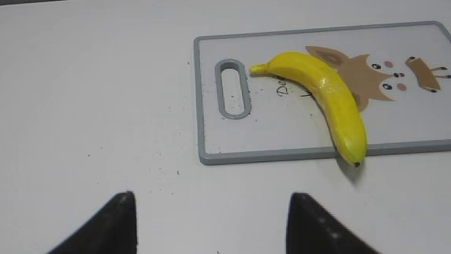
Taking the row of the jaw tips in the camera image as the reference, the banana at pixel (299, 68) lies above it.
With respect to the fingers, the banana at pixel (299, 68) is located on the right.
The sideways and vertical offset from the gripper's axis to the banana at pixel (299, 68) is 11.8 centimetres right and 4.2 centimetres down.
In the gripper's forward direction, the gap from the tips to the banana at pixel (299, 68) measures 37.4 centimetres.
